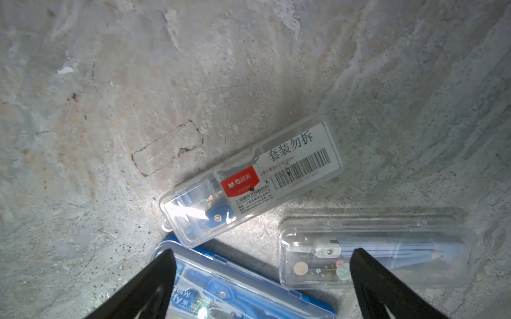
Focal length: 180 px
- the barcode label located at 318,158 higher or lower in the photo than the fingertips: Higher.
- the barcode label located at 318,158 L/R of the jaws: Right.
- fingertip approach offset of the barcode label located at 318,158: 5.7 centimetres.
